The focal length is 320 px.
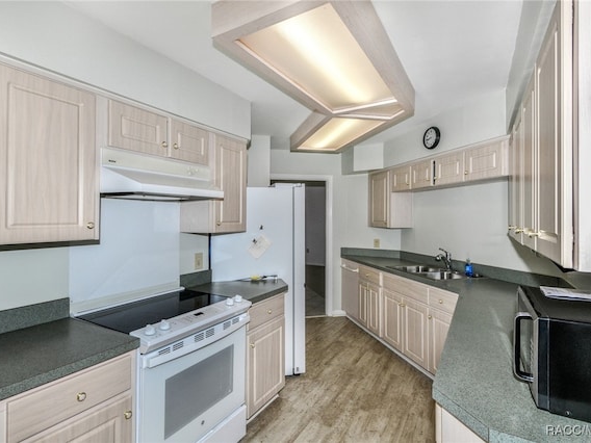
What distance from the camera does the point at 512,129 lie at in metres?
2.30

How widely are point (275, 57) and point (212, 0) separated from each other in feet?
1.51

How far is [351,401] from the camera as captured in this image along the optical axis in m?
2.55

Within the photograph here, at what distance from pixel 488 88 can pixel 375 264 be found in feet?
6.57

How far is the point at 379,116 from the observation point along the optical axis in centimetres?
274

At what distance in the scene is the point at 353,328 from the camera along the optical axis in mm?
4166

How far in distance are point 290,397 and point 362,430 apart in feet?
2.01

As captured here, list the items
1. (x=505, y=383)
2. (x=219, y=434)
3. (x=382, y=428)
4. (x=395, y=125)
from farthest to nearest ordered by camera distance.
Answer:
(x=395, y=125)
(x=382, y=428)
(x=219, y=434)
(x=505, y=383)

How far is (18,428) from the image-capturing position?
3.60ft

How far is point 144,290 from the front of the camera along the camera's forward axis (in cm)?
217

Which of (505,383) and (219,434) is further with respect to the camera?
(219,434)

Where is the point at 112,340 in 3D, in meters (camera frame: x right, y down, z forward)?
(-0.83, 0.54, 1.44)

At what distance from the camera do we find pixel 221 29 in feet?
4.81

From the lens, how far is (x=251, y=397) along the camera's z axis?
2.20m

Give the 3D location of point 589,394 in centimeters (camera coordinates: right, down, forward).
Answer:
(78, 46, 87)

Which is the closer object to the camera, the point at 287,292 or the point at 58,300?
the point at 58,300

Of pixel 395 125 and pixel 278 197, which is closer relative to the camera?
pixel 278 197

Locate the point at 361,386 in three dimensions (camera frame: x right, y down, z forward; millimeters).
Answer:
(567, 1420, 2784)

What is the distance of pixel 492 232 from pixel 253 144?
8.47 feet

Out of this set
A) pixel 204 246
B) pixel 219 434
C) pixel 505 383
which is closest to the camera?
pixel 505 383

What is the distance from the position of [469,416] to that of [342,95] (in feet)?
7.04

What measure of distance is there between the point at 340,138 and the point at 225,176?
73.1 inches

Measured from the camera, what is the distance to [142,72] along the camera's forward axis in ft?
5.96
